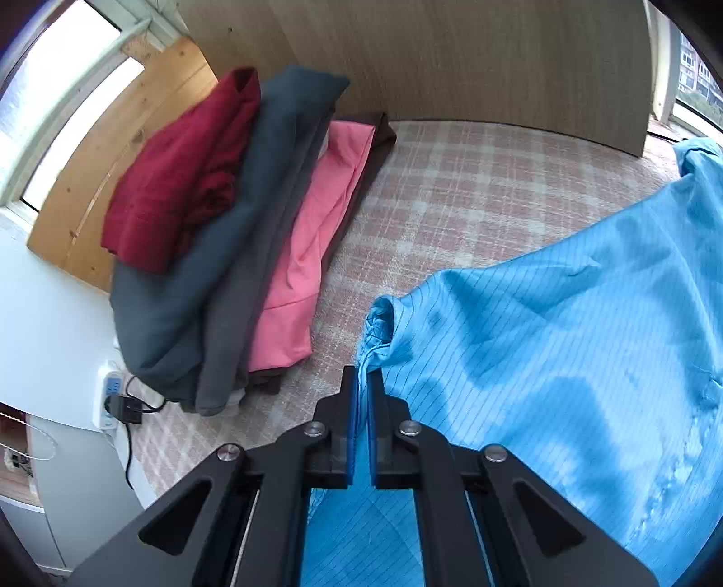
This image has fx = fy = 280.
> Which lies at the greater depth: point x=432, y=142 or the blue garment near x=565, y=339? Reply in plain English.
I'd go with point x=432, y=142.
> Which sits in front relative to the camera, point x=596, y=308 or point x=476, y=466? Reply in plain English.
Point x=476, y=466 is nearer.
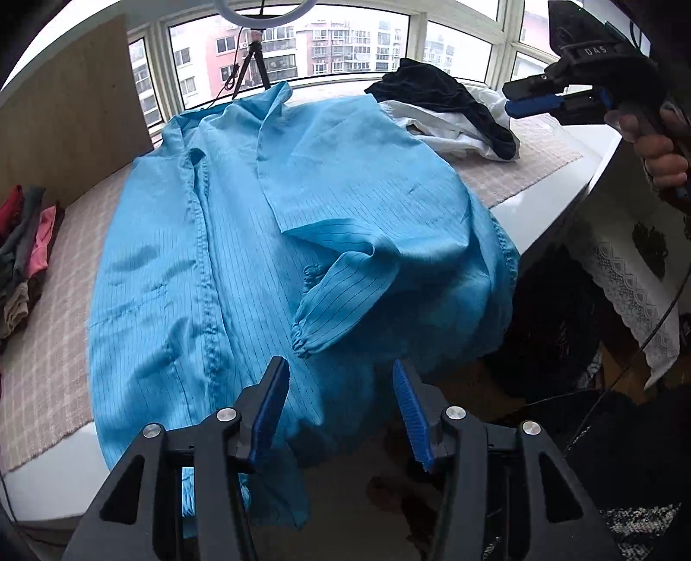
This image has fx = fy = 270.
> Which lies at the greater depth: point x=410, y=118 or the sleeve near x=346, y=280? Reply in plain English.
I'd go with point x=410, y=118.
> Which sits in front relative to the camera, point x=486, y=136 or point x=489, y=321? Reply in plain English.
Point x=489, y=321 is nearer.
